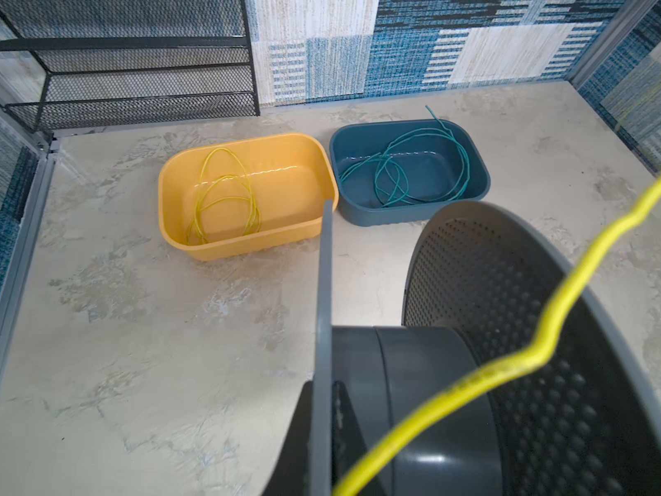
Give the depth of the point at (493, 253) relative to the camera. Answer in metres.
0.106 m.
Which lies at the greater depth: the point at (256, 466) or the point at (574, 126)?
The point at (574, 126).
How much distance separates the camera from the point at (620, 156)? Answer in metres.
0.582 m.
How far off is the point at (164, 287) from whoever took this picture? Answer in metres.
0.390 m.
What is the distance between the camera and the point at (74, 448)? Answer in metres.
0.308 m.
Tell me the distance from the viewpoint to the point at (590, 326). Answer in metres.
0.066 m.
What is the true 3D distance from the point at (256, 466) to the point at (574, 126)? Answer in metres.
0.837 m.
